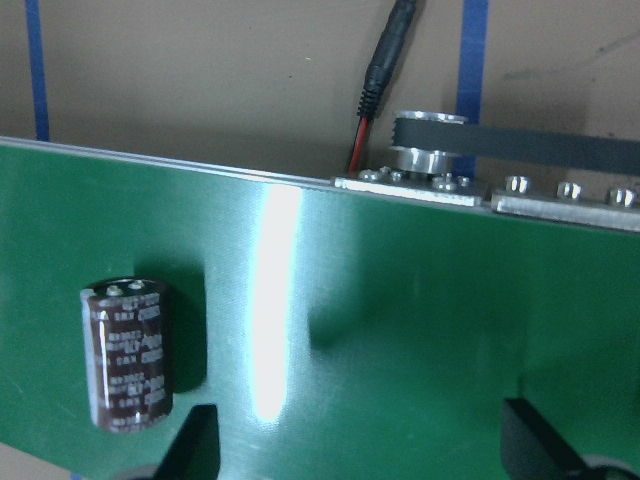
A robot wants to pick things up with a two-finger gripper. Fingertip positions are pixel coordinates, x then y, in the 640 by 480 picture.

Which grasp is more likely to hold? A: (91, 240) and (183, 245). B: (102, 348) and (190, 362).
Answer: B

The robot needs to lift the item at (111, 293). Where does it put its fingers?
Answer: [[66, 275], [223, 326]]

